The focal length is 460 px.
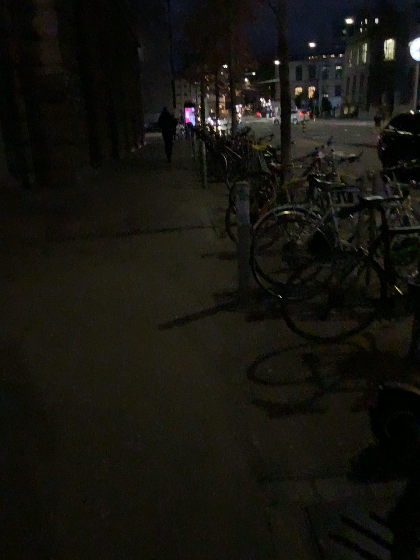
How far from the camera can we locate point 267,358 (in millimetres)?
2842

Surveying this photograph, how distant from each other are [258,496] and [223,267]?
290 centimetres

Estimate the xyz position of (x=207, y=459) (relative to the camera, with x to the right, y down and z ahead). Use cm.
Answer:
(-1, 81, 202)

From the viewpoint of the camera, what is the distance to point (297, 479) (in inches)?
75.0

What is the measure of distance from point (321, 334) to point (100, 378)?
4.78 feet

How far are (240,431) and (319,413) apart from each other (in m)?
0.42

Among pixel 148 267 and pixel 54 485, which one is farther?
pixel 148 267

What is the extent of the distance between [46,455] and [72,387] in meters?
0.55

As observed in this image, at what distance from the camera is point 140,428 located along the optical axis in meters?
2.22

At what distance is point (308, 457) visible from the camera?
2.02m

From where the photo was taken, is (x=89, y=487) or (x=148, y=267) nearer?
(x=89, y=487)

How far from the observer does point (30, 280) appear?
13.9 feet

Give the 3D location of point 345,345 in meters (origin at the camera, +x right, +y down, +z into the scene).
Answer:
(0.88, 0.46, 2.97)

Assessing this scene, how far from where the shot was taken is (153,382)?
2.60 meters

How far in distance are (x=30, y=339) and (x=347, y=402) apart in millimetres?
2077

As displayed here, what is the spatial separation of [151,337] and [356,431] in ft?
4.90

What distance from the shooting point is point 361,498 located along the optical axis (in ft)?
5.90

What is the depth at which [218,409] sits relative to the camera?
2.36 metres

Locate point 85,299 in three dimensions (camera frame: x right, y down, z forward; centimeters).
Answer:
(-101, 21, 377)

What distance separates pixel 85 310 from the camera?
11.7 feet
